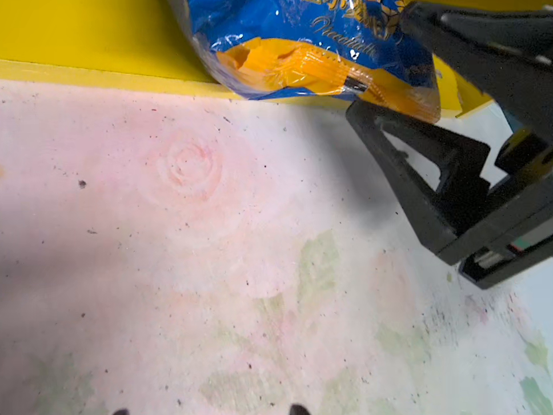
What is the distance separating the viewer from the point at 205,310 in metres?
0.174

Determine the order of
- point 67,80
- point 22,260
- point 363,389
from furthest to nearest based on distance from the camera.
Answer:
point 363,389
point 67,80
point 22,260

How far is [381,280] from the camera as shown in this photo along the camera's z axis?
25.9cm

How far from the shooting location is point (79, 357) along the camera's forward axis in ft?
0.438

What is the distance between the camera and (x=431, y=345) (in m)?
0.271

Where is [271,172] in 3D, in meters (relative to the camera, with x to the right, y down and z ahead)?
(-0.006, -0.018, 0.227)

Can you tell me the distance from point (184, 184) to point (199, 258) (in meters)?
0.035

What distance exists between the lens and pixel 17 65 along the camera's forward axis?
14.0cm

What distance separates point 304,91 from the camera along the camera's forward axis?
0.676 feet

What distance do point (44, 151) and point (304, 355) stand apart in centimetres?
15.4

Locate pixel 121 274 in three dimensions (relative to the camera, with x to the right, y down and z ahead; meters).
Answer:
(-0.066, 0.026, 0.153)

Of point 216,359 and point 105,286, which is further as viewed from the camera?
point 216,359

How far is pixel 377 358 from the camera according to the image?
236 millimetres

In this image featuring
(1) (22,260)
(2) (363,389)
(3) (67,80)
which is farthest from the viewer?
(2) (363,389)

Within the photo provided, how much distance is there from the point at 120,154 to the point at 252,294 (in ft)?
0.295

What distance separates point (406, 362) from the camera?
0.251 meters

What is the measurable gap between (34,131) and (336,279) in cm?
17.5

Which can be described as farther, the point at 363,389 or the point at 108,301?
the point at 363,389

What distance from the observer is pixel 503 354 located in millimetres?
323

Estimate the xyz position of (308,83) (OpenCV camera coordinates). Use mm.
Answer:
(14, -59, 202)

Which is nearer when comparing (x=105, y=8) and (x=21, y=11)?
(x=21, y=11)

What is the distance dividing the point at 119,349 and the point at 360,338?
0.139 m

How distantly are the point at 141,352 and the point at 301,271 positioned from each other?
98 mm
